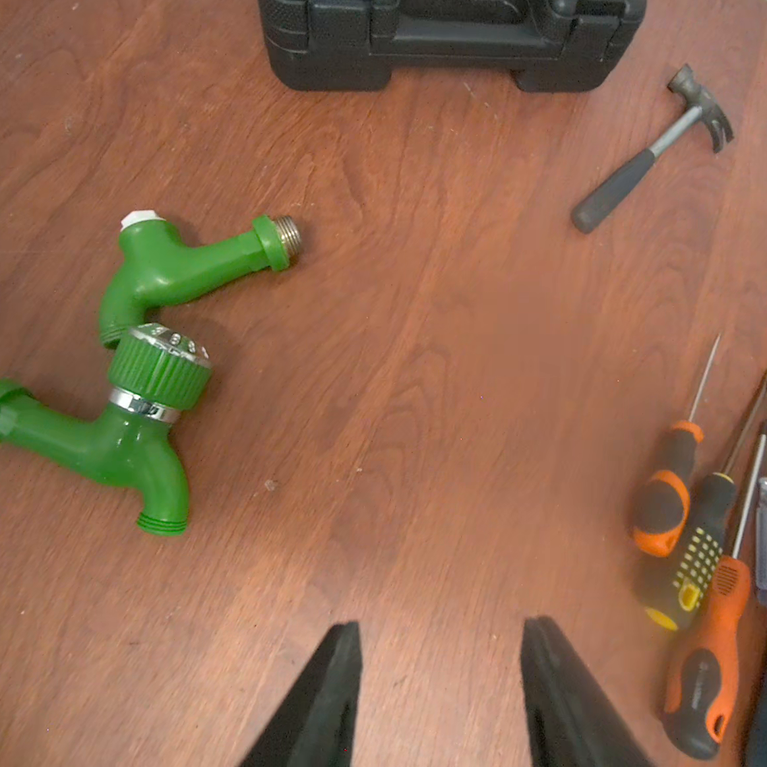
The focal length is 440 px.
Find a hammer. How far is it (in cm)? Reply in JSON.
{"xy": [703, 111], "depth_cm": 34.9}
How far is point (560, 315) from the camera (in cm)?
29.3
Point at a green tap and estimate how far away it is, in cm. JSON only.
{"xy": [167, 274], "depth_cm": 21.9}
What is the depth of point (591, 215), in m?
0.302
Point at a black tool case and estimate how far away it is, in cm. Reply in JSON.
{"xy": [343, 26], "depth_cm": 24.0}
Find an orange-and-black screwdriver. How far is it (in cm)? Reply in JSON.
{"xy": [663, 501], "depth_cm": 25.9}
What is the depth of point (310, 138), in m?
0.274
